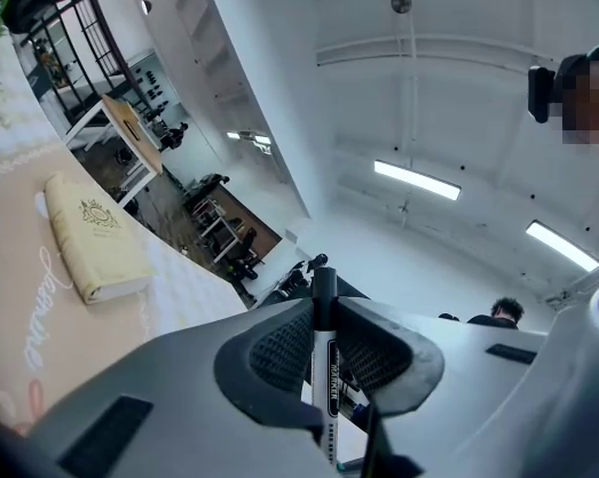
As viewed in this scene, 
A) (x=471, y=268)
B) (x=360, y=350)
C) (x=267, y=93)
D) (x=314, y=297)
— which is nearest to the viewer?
(x=360, y=350)

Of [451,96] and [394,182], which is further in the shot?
[394,182]

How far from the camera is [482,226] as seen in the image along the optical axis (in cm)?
193.4

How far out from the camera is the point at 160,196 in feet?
10.557

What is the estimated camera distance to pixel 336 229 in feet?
12.028

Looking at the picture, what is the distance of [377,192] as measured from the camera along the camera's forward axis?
3.309 m

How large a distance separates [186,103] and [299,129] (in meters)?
3.823

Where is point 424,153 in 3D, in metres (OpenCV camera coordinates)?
(1.896, -1.276, 2.026)

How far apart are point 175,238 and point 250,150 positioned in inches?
153.63

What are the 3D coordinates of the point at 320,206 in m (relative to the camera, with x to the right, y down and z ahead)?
(0.472, -0.755, 3.926)

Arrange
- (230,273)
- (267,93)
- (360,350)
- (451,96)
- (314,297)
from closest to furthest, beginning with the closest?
(360,350), (314,297), (451,96), (267,93), (230,273)

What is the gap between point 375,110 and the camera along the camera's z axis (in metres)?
2.119

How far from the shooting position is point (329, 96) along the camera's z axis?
8.224 ft

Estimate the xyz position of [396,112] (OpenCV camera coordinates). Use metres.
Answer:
(1.410, -1.857, 1.889)

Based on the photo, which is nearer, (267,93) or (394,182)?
(267,93)

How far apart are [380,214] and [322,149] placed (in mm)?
1910

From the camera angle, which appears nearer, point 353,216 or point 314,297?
point 314,297

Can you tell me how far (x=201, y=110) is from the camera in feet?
12.808

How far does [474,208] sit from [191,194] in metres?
6.515

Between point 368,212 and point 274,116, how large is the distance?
2741 millimetres

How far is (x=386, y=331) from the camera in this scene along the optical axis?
6.4cm

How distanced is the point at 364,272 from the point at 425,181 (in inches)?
73.26

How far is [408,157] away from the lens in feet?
7.490
